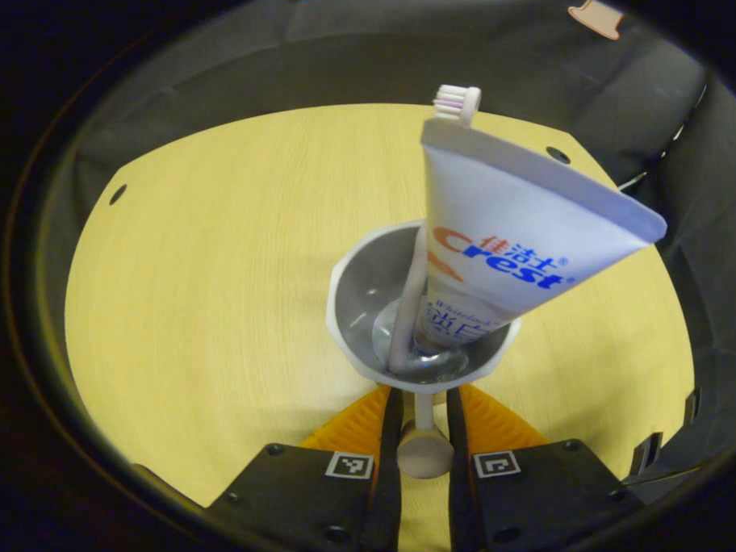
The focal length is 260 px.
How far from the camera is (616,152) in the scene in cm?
35.7

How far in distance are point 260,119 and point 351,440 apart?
55.1 cm

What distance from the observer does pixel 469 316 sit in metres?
0.08

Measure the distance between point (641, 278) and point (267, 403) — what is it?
0.52 m

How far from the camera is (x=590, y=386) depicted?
0.17 m

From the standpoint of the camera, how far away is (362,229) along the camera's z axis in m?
0.26

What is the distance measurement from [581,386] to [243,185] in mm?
478

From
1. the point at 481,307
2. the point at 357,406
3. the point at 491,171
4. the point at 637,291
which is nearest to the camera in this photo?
the point at 491,171

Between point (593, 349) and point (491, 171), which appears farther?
point (593, 349)

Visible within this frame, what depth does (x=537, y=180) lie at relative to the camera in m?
0.03

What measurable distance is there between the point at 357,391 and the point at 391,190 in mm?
239

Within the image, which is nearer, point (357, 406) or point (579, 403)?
point (357, 406)

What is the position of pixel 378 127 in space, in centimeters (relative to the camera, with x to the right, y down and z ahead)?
(0.4, -26.5, 34.9)

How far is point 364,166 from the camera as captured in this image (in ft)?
0.99

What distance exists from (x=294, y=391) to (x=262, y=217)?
202mm

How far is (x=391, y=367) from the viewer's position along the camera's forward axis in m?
0.12

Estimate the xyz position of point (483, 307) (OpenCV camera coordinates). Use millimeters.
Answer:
(32, 10, 67)

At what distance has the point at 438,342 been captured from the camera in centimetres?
11.3

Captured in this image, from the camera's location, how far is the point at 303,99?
392 mm

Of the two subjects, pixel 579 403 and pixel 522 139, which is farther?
pixel 522 139

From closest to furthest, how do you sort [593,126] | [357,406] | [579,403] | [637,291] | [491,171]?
[491,171]
[357,406]
[579,403]
[637,291]
[593,126]

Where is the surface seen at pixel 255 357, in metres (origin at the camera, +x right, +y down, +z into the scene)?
(-0.102, 0.078, 0.202)
